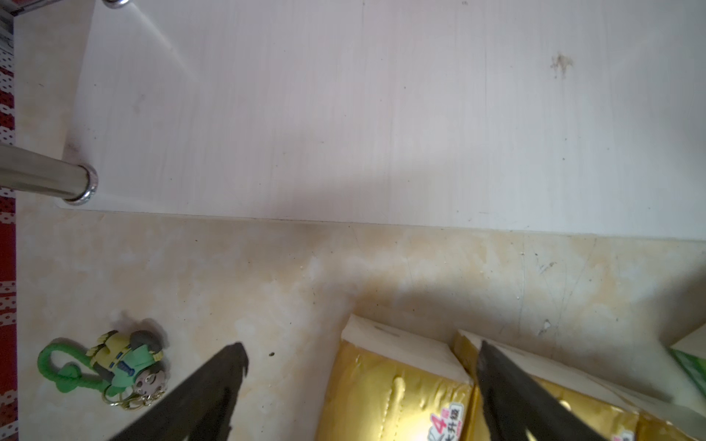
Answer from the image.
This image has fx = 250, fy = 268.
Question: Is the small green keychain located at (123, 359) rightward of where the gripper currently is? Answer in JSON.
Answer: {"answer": false}

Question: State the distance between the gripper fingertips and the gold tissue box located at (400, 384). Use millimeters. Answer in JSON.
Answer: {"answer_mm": 69}

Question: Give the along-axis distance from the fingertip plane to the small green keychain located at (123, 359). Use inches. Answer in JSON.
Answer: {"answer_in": 3.1}

